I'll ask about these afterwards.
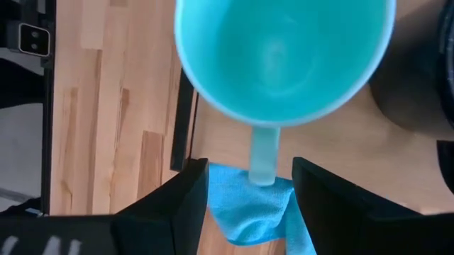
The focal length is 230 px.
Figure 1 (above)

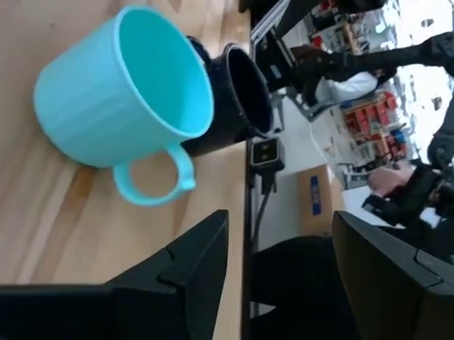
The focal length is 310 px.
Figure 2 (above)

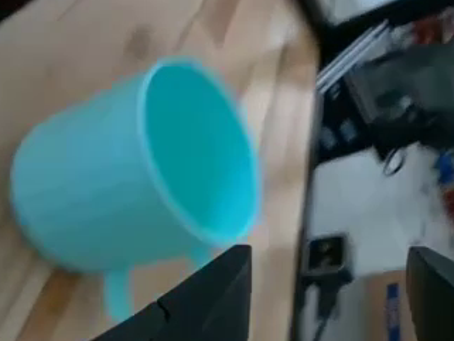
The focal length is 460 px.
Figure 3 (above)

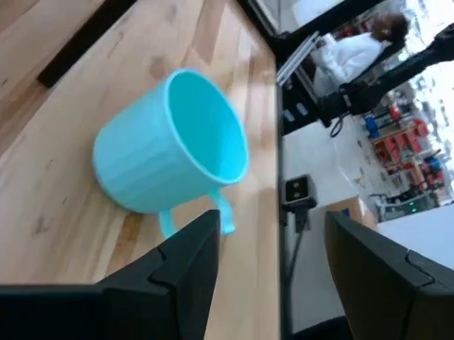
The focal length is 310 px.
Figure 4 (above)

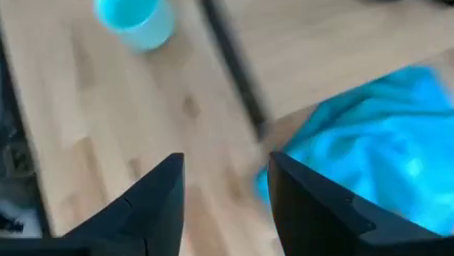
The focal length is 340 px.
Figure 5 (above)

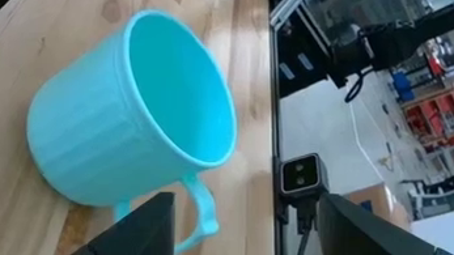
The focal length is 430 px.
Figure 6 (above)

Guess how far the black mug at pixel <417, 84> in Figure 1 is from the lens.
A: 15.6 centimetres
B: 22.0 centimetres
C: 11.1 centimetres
C
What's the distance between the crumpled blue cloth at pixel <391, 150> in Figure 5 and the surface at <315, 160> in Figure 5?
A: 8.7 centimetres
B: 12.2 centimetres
A
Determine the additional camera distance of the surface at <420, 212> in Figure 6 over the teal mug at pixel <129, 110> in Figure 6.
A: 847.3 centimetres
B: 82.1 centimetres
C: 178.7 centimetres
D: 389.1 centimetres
D
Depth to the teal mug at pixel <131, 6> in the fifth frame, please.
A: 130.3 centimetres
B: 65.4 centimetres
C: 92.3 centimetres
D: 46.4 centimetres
D
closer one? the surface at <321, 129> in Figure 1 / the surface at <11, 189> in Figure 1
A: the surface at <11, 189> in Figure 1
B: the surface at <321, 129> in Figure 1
B
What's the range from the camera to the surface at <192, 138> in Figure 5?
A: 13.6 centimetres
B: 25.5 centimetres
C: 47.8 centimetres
C
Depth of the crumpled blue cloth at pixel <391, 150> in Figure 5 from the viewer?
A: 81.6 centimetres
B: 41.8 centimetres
B
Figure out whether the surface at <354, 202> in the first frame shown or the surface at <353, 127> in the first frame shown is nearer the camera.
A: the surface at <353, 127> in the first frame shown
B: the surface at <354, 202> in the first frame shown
B
